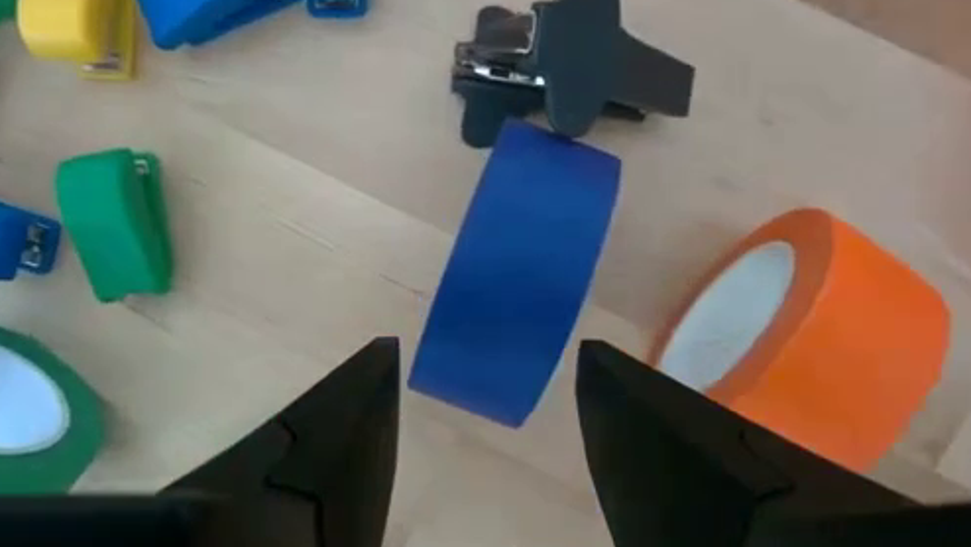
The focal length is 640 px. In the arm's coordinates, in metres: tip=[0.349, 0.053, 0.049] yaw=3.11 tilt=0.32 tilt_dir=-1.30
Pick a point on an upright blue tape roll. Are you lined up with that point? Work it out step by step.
Upright blue tape roll: pixel (514, 276)
Where the gripper would land: (498, 361)
Gap right in the image ≈ 0.002 m
Gap up in the image ≈ 0.016 m
Image right, in the arm's axes = (cos(yaw), sin(yaw)) = (cos(3.11), sin(3.11)) = (-1.000, 0.032)
Image up, in the arm's axes = (-sin(yaw), cos(yaw)) = (-0.032, -1.000)
Move = gap right × image right + gap up × image up = 0.002 × (-1.000, 0.032) + 0.016 × (-0.032, -1.000) = (-0.003, -0.016) m
Target = tip + move = (0.349, 0.053) + (-0.003, -0.016) = (0.346, 0.037) m
Length of the move = √((-0.003)² + (-0.016)²) = 0.016 m
Lined up (within 0.02 m)? 0.016 < 0.02, so yes
